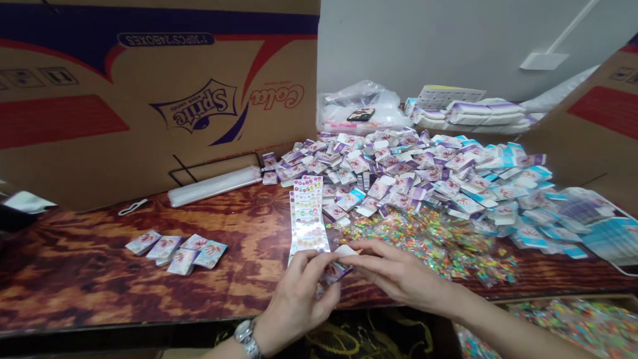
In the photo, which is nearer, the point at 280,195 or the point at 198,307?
the point at 198,307

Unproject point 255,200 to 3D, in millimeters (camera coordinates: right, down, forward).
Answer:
(-182, 80, 577)

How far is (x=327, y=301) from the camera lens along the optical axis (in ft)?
0.839

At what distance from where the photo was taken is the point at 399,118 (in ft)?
2.244

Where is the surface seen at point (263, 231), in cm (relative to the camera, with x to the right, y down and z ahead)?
(-13.7, 16.9, 50.4)

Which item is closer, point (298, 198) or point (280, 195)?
point (298, 198)

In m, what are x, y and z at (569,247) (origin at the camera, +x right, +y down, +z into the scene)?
(0.606, 0.220, 0.486)

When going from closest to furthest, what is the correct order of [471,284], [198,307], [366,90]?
1. [198,307]
2. [471,284]
3. [366,90]

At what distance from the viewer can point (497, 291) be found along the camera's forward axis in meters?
0.416

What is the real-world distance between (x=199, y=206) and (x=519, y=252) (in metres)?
0.821

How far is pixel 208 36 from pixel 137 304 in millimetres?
662

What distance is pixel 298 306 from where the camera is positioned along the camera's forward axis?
23.6 centimetres

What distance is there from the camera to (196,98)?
41.4cm

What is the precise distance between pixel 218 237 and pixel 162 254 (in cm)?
10.6

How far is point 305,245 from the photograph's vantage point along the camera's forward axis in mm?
414

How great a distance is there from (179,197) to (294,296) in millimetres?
470

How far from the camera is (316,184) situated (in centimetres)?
54.4

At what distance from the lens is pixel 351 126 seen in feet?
2.246

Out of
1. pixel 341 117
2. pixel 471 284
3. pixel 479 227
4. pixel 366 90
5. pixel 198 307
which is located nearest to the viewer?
pixel 198 307

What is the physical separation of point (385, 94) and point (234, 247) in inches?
37.61

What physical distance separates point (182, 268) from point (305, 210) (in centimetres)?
29.0

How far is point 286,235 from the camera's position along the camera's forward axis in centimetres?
49.8

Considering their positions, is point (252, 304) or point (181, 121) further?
point (181, 121)
